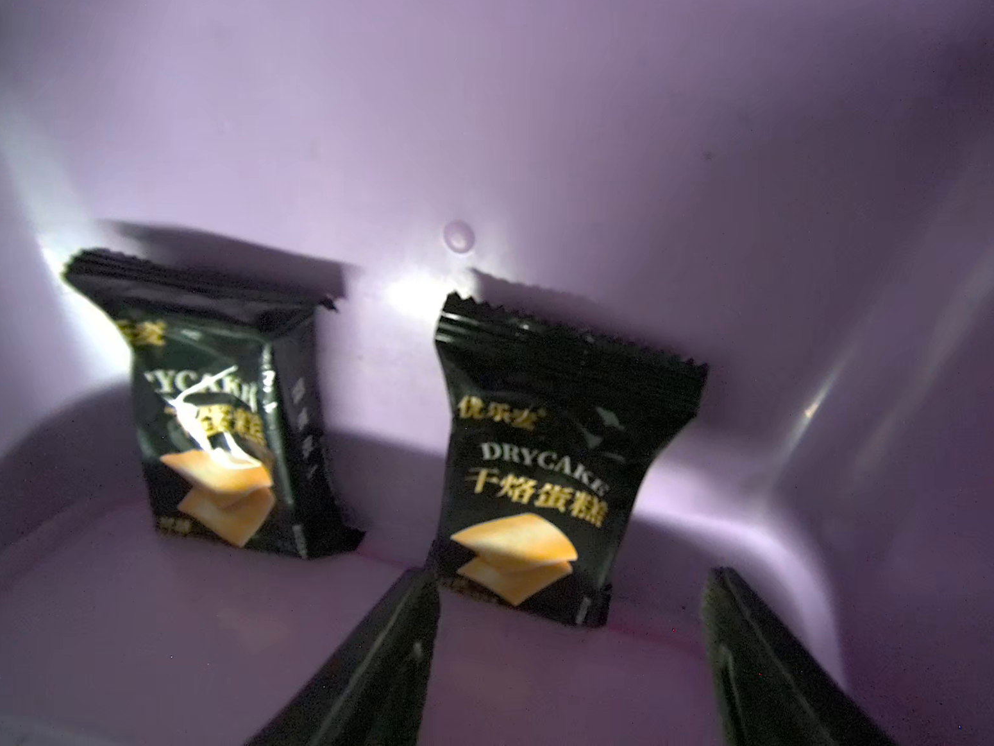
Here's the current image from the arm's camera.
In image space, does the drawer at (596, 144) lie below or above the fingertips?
above
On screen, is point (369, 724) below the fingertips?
yes
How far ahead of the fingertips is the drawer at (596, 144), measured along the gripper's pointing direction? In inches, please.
1.5 in
